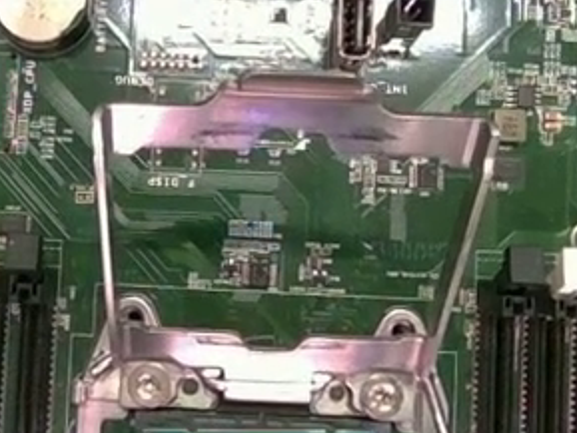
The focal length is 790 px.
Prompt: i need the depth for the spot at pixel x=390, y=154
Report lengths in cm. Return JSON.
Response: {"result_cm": 16.7}

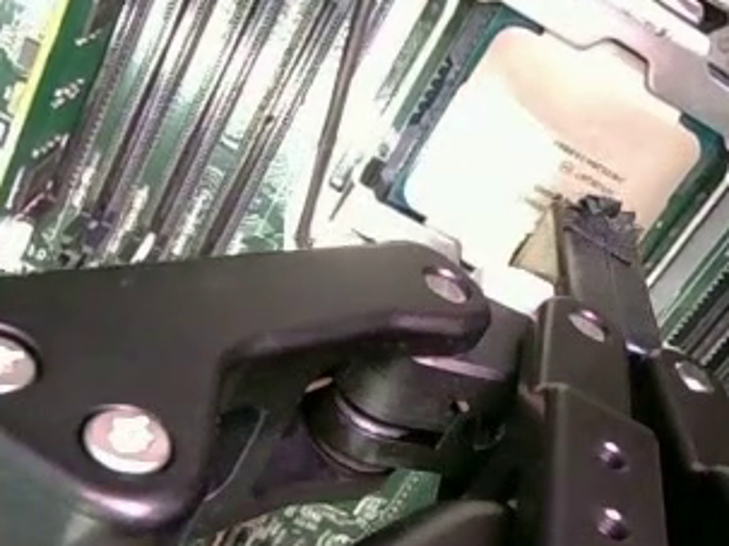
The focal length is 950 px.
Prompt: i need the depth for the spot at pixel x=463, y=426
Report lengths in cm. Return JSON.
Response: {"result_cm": 11.3}

